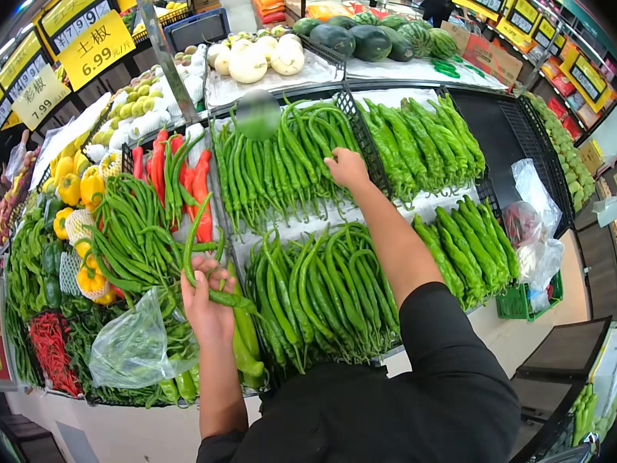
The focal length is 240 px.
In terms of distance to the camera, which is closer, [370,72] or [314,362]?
[314,362]

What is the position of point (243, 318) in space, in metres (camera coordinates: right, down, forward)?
(-0.138, 0.186, 0.471)

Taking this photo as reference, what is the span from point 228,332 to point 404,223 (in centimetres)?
33.1

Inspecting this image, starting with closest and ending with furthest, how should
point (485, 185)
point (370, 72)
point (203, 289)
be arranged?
point (203, 289) → point (485, 185) → point (370, 72)

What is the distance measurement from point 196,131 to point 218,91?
0.31 metres

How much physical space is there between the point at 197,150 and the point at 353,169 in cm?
43.5

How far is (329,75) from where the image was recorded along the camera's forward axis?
771 millimetres

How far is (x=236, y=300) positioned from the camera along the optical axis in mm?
358

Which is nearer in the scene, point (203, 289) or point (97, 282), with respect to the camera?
point (203, 289)

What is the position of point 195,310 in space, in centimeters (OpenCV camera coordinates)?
(-16.1, 11.2, 29.8)

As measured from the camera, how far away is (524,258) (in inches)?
22.57

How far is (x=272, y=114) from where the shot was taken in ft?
1.98

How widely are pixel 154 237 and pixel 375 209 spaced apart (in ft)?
1.63

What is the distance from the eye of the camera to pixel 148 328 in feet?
1.14

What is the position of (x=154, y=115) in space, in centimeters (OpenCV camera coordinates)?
(-50.4, -38.8, 59.3)

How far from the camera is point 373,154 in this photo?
57.2 cm

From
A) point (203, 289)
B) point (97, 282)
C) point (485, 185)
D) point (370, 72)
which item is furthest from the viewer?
point (370, 72)

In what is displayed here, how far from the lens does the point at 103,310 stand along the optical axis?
17.67 inches

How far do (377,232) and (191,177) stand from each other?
468 millimetres

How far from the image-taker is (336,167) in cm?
50.5

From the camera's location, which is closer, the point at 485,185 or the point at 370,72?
the point at 485,185

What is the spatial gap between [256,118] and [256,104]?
0.05 meters

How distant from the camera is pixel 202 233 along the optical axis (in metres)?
0.55
